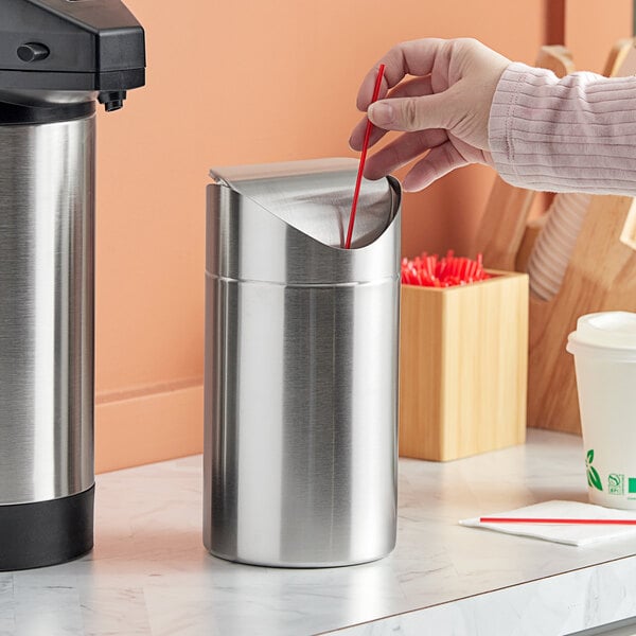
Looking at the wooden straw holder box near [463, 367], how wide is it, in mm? 92 mm
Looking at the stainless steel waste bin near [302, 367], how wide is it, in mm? 109 mm
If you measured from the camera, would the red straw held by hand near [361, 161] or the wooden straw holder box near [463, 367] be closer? the red straw held by hand
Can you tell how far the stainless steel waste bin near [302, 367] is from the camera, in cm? 125.0 cm
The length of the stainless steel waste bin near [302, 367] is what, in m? 0.233 m
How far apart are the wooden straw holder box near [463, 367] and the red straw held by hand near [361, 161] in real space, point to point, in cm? 33.4 cm
